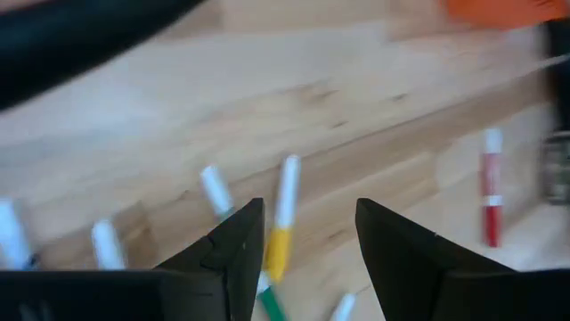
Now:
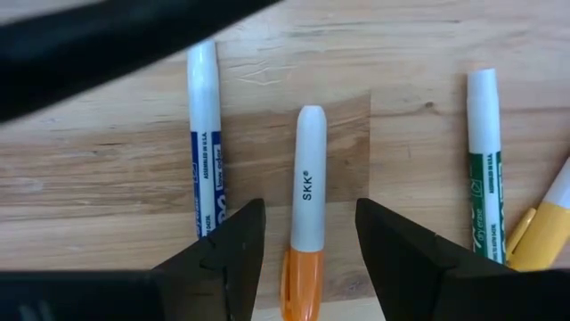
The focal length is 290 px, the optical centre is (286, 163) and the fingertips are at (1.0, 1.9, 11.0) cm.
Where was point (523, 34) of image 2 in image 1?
[220, 143]
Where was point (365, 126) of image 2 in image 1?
[145, 220]
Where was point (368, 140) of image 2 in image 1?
[149, 229]
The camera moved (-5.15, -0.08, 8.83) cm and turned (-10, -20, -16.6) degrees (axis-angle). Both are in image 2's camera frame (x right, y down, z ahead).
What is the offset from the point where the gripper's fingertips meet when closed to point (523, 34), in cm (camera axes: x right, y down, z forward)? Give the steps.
In image 1: (220, 143)
Lens distortion: small
With the camera's turn undone = (220, 143) rotated by (10, 20, 16.6) degrees = (337, 88)
Parallax in x = 337 − 523 = -186 px
Pixels from centre = 337 − 286 = 51 px
Depth = (focal length × move right − pixels from centre × move ahead) / parallax = (290 × (-5.15) − 51 × 8.83) / (-186) = (-1493.5 − 450.33) / (-186) = -1943.83 / (-186) = 10.5 cm
Right of the camera = (x − centre x) × depth / focal length = (523 − 286) × 10.5 / 290 = 8.6 cm
Down from the camera = (y − centre y) × depth / focal length = (34 − 163) × 10.5 / 290 = -4.7 cm
From the fingertips = (right, down, depth) − fingertips = (8.6, -4.7, 10.5) − (1.0, 1.9, 11.0) = (7.6, -6.6, -0.5) cm
Between the fingers? no
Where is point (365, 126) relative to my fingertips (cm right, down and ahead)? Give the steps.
In image 1: (145, 220)
Lens distortion: small
With the camera's turn undone = (145, 220) rotated by (10, 20, 16.6) degrees = (253, 142)
Parallax in x = 253 − 365 = -112 px
Pixels from centre = 253 − 286 = -33 px
Depth = (focal length × move right − pixels from centre × move ahead) / parallax = (290 × (-5.15) − (-33) × 8.83) / (-112) = (-1493.5 − (-291.39)) / (-112) = -1202.11 / (-112) = 10.7 cm
Right of the camera = (x − centre x) × depth / focal length = (365 − 286) × 10.7 / 290 = 2.9 cm
Down from the camera = (y − centre y) × depth / focal length = (126 − 163) × 10.7 / 290 = -1.4 cm
From the fingertips = (right, down, depth) − fingertips = (2.9, -1.4, 10.7) − (1.0, 1.9, 11.0) = (1.9, -3.3, -0.3) cm
Between the fingers? no
